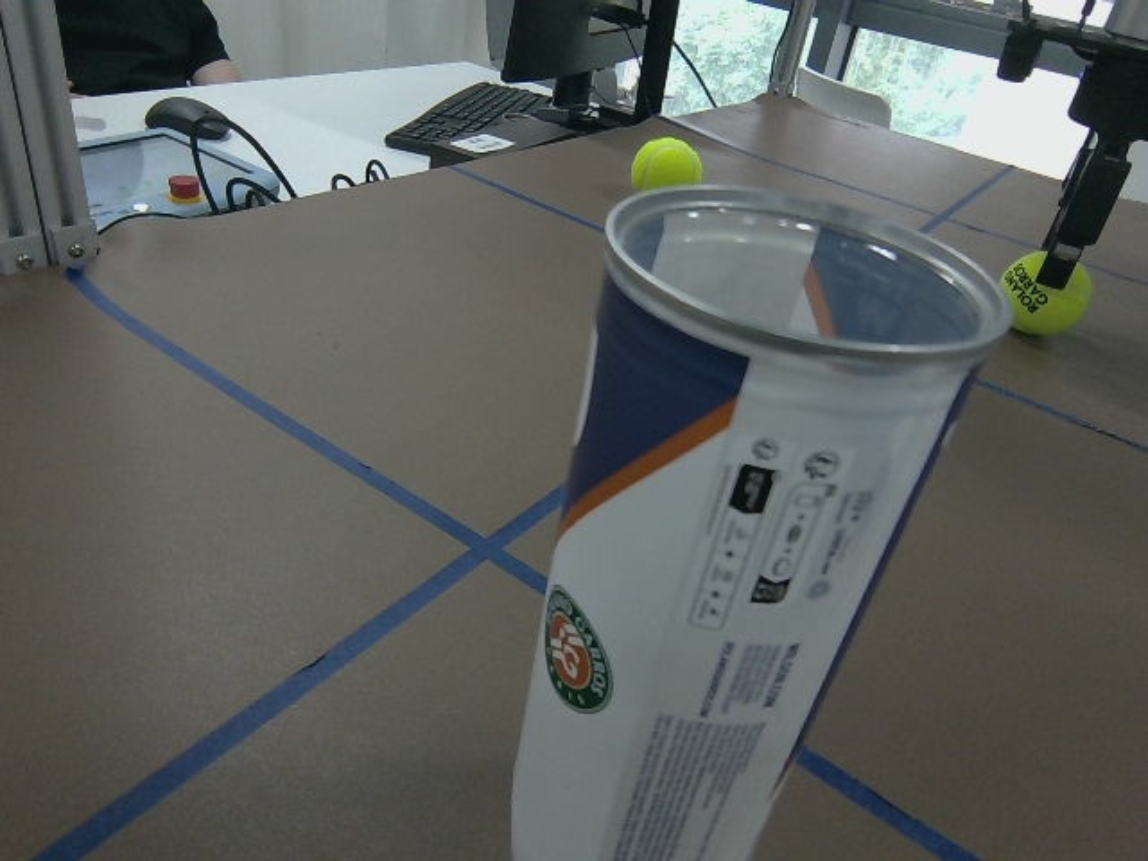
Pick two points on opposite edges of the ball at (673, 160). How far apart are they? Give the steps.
Real span: about 6.6 cm
Endpoints: (631, 166), (699, 157)
Span in pixels = sqrt((699 - 631)^2 + (166 - 157)^2) = 69 px
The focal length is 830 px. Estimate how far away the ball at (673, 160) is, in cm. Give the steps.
Depth = focal length * real span / span in pixels = 830 * 6.6 / 69 = 79.4 cm
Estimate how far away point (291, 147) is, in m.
1.130
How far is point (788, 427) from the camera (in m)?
0.138
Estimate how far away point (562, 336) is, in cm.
57.3
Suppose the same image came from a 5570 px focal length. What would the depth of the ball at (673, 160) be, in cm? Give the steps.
Depth = focal length * real span / span in pixels = 5570 * 6.6 / 69 = 532.8 cm
